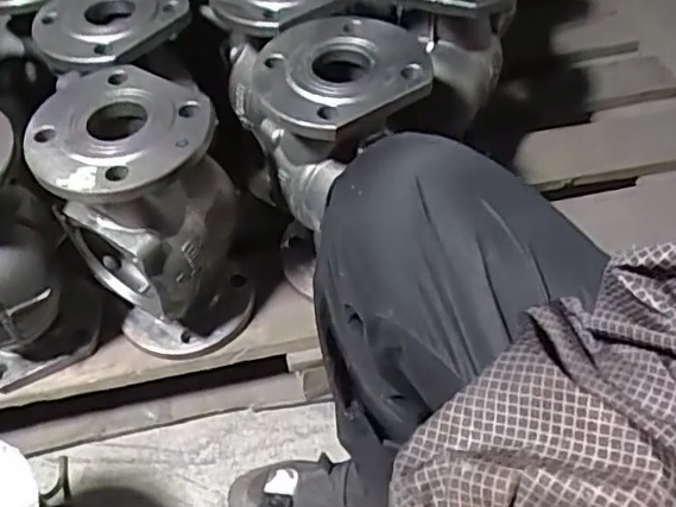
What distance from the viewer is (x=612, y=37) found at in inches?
42.41

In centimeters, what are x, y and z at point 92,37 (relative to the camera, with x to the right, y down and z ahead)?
(-23.3, -20.5, 62.3)

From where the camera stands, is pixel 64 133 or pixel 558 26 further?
pixel 558 26

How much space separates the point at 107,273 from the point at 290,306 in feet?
0.69

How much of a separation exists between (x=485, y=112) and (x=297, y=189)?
380 millimetres

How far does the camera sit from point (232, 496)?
2.468 feet

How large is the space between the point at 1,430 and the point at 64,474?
0.317 feet

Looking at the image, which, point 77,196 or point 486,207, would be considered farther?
point 77,196

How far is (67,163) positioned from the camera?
529mm

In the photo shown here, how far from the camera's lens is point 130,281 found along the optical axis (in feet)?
2.30

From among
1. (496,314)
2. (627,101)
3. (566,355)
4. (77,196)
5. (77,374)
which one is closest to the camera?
(566,355)

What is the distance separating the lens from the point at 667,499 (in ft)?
0.61

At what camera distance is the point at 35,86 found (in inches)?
30.93

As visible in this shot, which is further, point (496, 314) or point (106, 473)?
point (106, 473)

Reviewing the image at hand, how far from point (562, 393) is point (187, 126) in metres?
0.42

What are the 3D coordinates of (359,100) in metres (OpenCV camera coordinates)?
(0.018, -0.130, 0.567)

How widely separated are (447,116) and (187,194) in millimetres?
323

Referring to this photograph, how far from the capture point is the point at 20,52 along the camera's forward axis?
2.553 ft

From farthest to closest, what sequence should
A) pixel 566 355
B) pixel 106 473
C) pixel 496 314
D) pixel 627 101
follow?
pixel 627 101, pixel 106 473, pixel 496 314, pixel 566 355

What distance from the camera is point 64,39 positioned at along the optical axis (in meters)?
0.63

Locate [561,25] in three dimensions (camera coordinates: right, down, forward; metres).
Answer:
(0.343, -0.352, 1.045)

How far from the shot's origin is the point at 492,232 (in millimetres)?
405

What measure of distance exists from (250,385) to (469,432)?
0.64 meters
